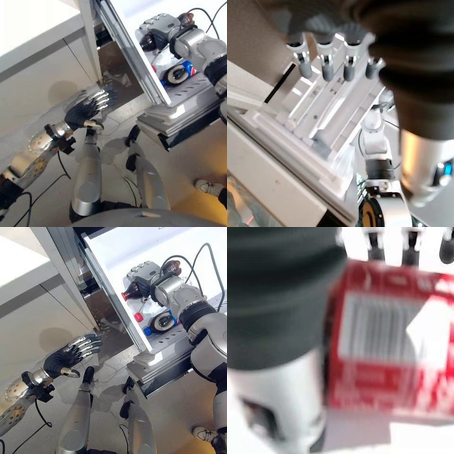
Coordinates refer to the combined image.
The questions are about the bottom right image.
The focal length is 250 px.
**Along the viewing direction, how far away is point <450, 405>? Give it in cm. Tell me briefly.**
Depth: 12.1 cm.

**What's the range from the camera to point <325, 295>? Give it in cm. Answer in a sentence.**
Its depth is about 7.7 cm.

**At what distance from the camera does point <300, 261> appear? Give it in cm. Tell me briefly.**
5.6 cm from the camera.

